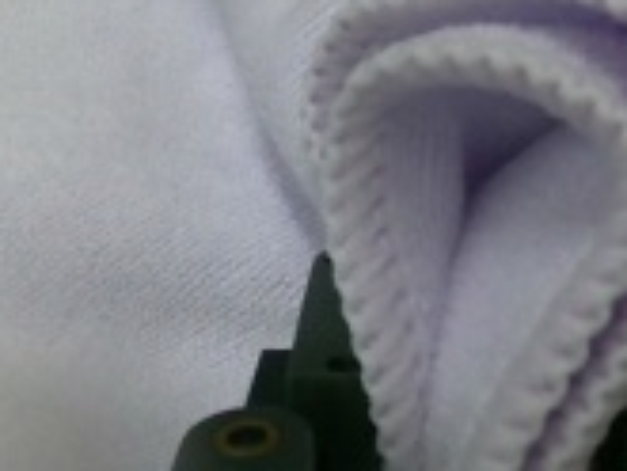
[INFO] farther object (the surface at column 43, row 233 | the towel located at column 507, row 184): the surface at column 43, row 233
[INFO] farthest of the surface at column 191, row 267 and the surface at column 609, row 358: the surface at column 191, row 267
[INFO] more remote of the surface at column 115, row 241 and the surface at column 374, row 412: the surface at column 115, row 241
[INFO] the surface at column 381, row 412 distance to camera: 7.2cm
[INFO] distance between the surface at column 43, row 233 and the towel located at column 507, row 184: 11.4cm
